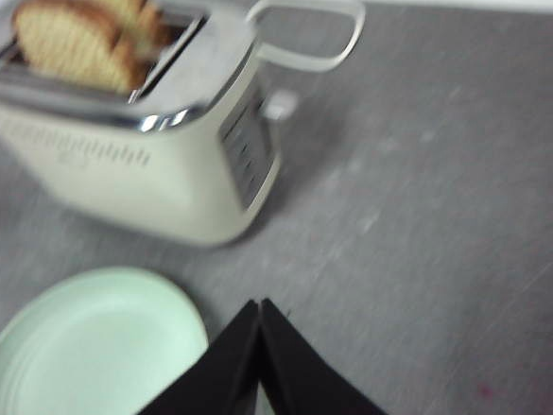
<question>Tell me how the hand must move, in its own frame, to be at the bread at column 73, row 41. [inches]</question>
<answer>left by 5.2; up by 2.9; forward by 8.8</answer>
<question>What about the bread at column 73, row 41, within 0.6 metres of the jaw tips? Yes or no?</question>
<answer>Yes</answer>
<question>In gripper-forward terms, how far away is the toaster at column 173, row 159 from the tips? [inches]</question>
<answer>7.6</answer>
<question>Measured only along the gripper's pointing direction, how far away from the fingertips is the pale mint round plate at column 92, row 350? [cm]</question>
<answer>20.3</answer>
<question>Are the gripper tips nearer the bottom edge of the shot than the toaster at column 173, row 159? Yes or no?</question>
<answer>Yes</answer>
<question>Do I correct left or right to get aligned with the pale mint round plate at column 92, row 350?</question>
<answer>left</answer>
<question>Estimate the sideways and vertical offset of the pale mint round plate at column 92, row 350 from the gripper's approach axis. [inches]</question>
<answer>left by 5.8; down by 7.1</answer>
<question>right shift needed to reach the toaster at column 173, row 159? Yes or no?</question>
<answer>No</answer>
